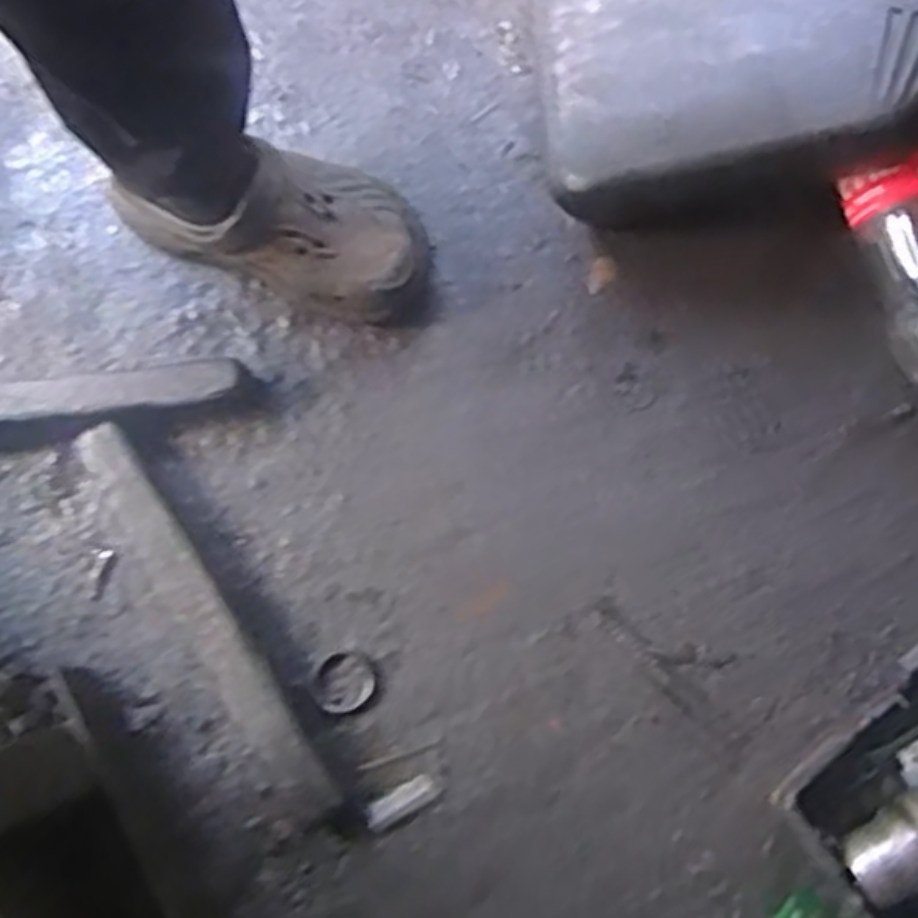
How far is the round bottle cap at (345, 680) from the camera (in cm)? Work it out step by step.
Opposite edges: (310, 684), (381, 684)
Physical size ≈ 5.2 cm
Size in the image = 381 − 310 = 71 px
Focal length ≈ 1060 px
Distance from the camera = focal length × physical size / size in the image = 1060 × 5.2 / 71 = 77.6 cm
